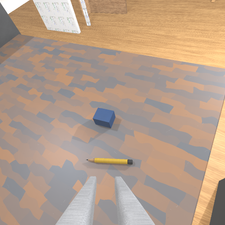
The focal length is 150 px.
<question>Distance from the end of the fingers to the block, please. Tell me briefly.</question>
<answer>242 millimeters away.</answer>
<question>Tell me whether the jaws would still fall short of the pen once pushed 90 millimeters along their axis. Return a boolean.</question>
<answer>True</answer>
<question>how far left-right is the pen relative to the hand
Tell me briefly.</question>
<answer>Should be 14 millimeters to the right.</answer>
